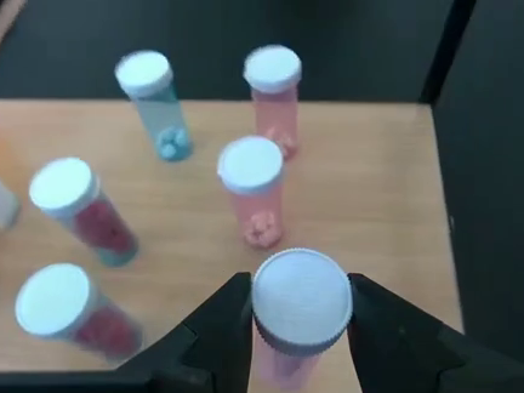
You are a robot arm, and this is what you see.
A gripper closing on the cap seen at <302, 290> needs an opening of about two centimetres.
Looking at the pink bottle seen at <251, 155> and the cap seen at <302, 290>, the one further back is the pink bottle.
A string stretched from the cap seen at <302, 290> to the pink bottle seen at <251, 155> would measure eight centimetres.
